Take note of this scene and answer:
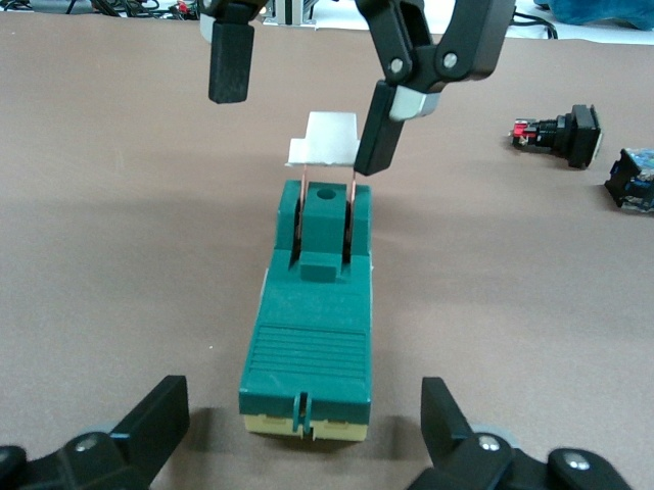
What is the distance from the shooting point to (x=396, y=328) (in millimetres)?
184

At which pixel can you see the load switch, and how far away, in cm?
(312, 332), 14.3 cm

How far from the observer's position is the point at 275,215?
0.804 ft

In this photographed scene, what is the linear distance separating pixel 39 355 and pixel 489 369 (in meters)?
0.190

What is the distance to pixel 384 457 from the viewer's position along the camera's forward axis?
0.140m

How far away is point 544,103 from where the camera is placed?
0.413 meters

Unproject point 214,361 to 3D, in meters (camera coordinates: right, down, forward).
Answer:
(-0.049, 0.047, 0.166)

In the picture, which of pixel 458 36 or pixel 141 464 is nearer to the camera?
pixel 141 464

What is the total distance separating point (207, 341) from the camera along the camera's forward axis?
17.4 cm

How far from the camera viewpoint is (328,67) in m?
0.467

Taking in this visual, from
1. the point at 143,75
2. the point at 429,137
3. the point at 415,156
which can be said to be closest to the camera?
the point at 415,156

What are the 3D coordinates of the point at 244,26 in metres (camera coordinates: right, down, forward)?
(-0.041, -0.108, 0.191)

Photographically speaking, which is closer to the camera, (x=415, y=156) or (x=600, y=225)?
(x=600, y=225)

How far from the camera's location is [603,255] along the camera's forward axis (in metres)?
0.231

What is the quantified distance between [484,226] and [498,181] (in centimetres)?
6.1

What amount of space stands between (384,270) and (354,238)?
0.050 m

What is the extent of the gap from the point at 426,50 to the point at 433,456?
0.502ft

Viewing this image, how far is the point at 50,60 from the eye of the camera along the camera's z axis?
1.458 feet
